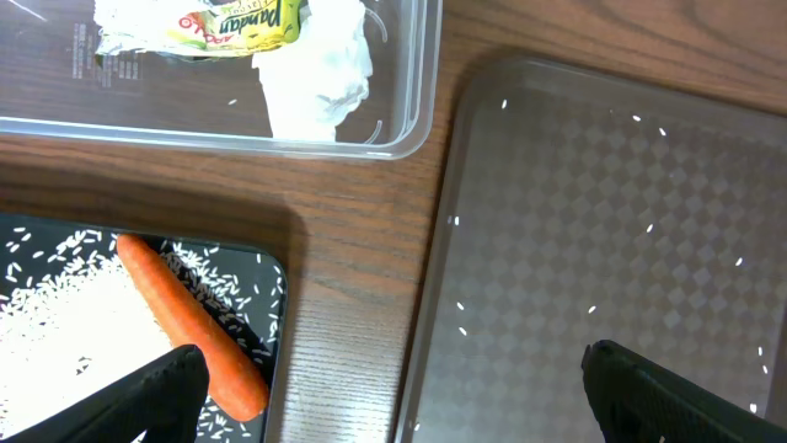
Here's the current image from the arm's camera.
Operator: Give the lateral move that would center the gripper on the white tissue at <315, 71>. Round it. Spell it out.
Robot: Left five centimetres
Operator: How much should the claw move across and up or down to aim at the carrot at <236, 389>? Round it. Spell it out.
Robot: Left ten centimetres, then down thirteen centimetres
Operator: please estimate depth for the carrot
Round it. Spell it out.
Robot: Twenty-five centimetres
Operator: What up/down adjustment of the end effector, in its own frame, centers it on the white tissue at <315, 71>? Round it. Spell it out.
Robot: Up five centimetres
